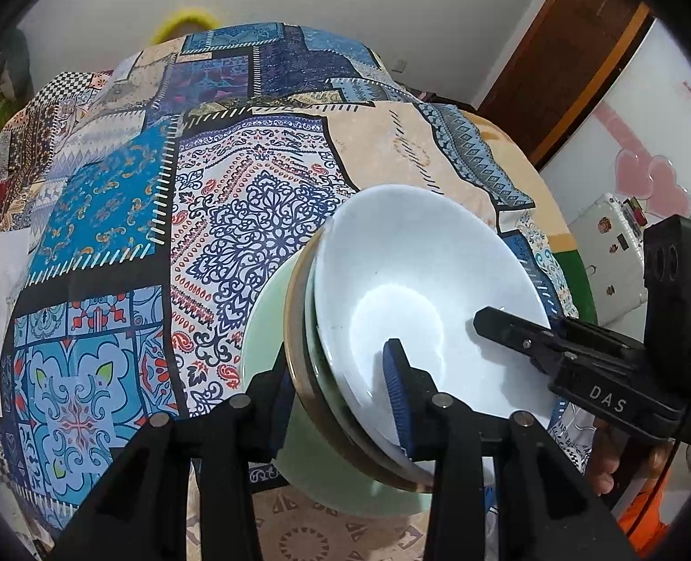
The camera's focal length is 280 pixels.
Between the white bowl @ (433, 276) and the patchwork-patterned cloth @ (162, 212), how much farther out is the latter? Around 3.5 centimetres.
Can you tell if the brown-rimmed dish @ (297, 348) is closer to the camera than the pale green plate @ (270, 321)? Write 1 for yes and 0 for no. 1
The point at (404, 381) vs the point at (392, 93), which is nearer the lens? The point at (404, 381).
